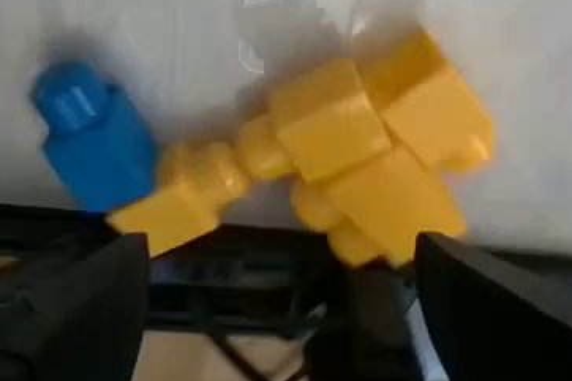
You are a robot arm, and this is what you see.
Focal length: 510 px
To move the small blue block located at x=100, y=149 off the picture by the shortest route, should it be slid left or right?
left
Suppose the yellow block located at x=324, y=119 got nudged directly away from the small blue block located at x=100, y=149. Would it move to the right or left in the image?
right
